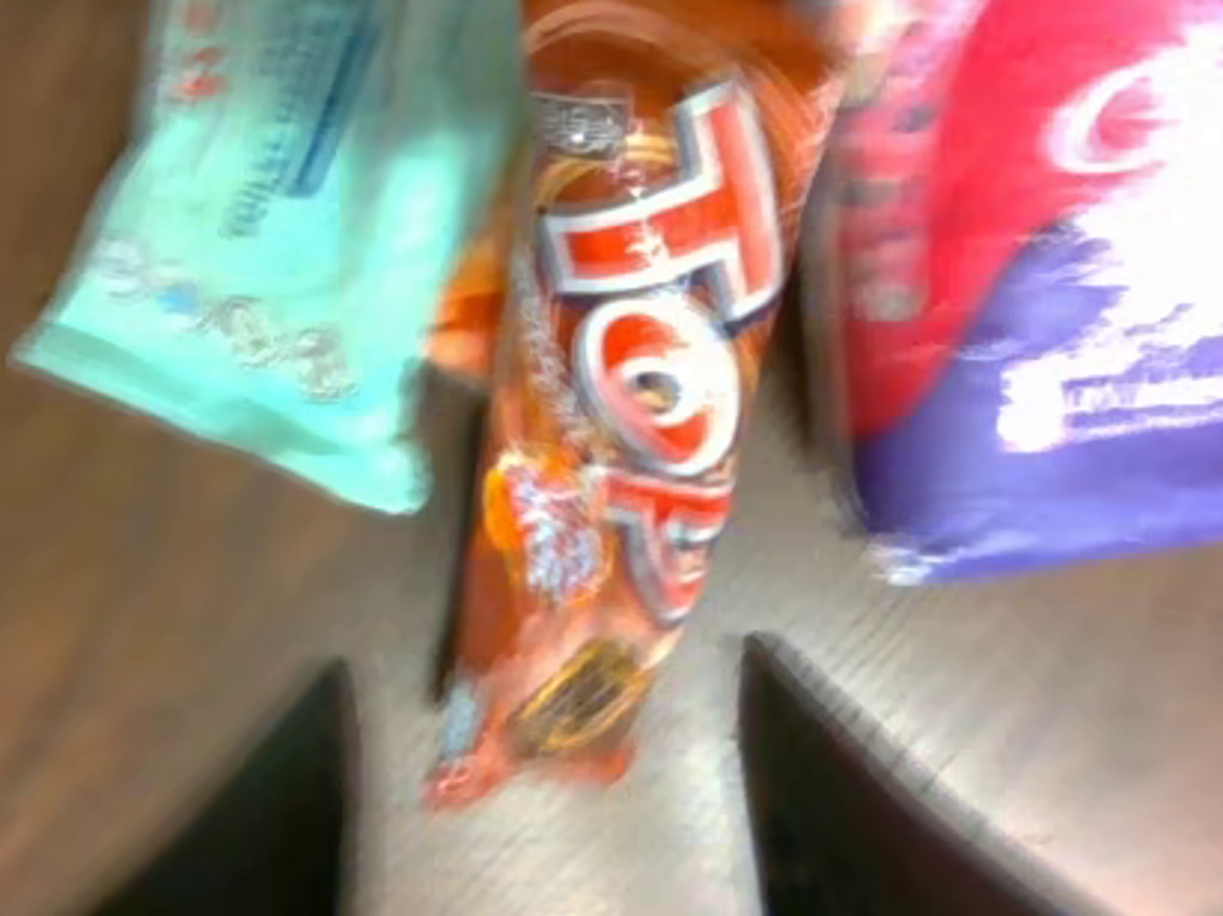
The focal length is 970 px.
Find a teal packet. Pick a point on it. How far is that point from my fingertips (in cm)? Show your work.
Where the fingertips would meet: pixel (519, 731), depth ≈ 9.5 cm
Teal packet: pixel (328, 114), depth ≈ 16.5 cm
Forward = object depth - fingertip depth = 16.5 - 9.5 = 7.0 cm
Right of the fingertips ≈ -3.3 cm
Down from the fingertips ≈ -8.0 cm
Straight-line distance = √(forward² + right² + down²) = √(7.0² + (-3.3)² + (-8.0)²) = 11.1 cm
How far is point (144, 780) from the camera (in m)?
0.228
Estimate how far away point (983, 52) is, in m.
0.143
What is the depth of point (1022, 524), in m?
0.159
